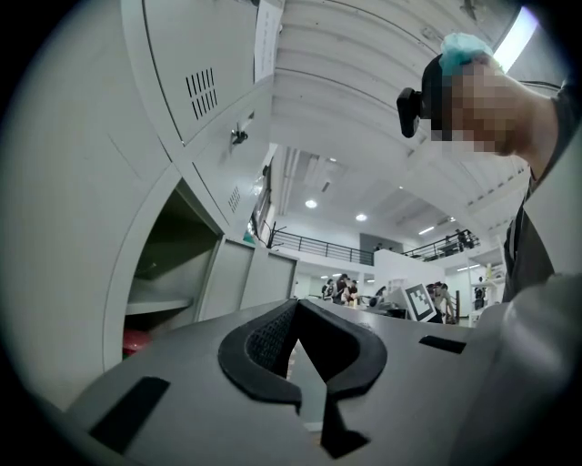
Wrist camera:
Let me know the depth of the spot at (372, 136). Reply in plain English. Depth: 127 centimetres.
Let me know the depth of the spot at (391, 234). Reply in plain English. Depth: 648 centimetres.
Let me know the depth of the spot at (377, 252). Reply in plain English. Depth: 674 centimetres.
Let me know the depth of the spot at (202, 138). Reply in plain English. Depth: 17 centimetres.
Let me know the depth of the spot at (405, 185). Reply in plain English. Depth: 148 centimetres.
Let me know the depth of the spot at (366, 134). Reply in plain English. Depth: 126 centimetres.
Is distance camera to the spot at (177, 293) smaller than 20 centimetres? Yes or no? no
Please give distance of the spot at (377, 252) from the spot at (391, 234). Reply in plain English. The distance is about 122 centimetres.
